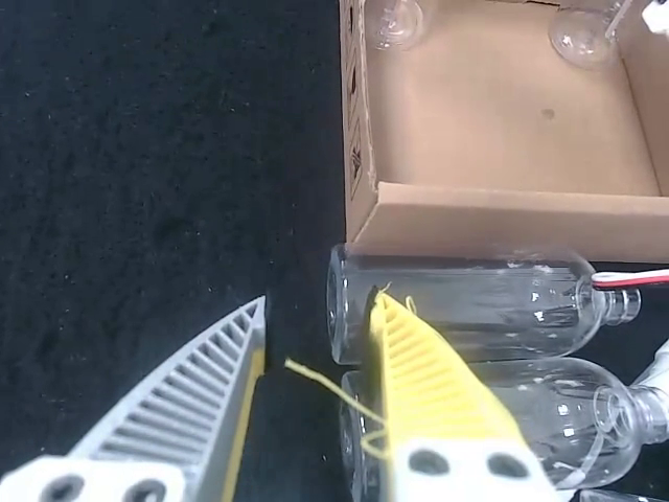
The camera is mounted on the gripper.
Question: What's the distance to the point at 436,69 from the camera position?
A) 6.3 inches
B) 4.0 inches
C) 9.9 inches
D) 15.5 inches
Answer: C)

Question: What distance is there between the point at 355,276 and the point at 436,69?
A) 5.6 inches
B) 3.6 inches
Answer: A)

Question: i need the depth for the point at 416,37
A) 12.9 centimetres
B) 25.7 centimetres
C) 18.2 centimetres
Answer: B)

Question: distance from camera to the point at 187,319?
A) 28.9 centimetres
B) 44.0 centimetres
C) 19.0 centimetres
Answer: C)

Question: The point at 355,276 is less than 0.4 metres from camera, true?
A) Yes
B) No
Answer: A)

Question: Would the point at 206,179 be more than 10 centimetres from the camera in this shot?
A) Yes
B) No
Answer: A)

